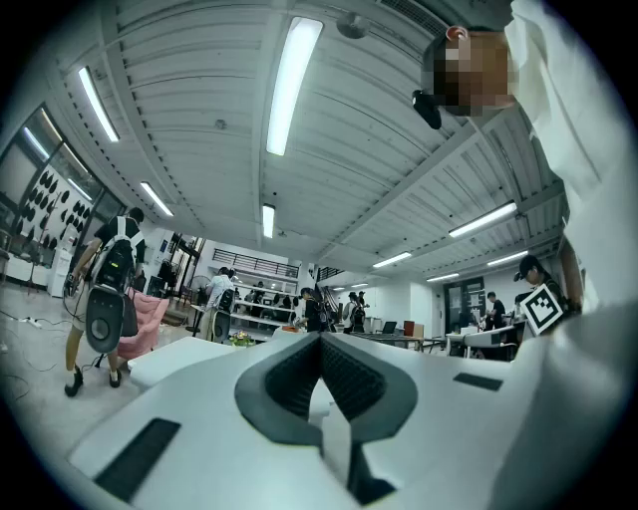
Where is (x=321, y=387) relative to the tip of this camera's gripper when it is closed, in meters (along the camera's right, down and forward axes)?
(0.008, 0.533, 0.435)

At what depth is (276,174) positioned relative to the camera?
2.071m

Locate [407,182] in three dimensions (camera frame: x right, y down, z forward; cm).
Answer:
(121.3, -101.1, 174.5)

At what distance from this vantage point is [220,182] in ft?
7.382

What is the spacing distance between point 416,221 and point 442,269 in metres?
3.344

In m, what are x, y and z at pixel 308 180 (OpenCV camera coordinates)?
(-0.142, -1.161, 2.135)

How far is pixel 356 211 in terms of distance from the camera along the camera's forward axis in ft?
8.737

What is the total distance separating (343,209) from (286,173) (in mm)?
1188

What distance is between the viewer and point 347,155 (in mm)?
1652

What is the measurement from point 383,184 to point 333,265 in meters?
3.326

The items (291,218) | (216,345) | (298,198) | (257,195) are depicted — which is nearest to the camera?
(216,345)

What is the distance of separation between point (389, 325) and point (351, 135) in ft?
16.965

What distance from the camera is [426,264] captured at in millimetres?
4470

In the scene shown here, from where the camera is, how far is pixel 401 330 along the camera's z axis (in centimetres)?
456.9

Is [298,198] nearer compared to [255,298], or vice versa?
[298,198]

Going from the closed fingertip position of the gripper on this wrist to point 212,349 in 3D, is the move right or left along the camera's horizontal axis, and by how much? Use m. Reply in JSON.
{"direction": "left", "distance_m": 0.643}

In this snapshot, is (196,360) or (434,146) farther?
(434,146)

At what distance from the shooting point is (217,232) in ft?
13.999

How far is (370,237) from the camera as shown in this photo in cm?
346.1

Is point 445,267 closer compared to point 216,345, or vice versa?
point 216,345

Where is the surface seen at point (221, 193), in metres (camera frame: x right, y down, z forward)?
(-1.885, -1.245, 2.531)

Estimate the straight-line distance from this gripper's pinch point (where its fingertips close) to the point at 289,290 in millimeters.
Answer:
4626

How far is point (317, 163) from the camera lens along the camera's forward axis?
1825 mm

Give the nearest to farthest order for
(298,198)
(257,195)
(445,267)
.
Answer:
(257,195) → (298,198) → (445,267)

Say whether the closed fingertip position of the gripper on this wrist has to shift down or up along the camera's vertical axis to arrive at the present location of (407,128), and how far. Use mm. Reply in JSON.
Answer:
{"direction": "up", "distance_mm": 1421}

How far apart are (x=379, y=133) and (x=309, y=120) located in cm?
77.1

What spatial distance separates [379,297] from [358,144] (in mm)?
5450
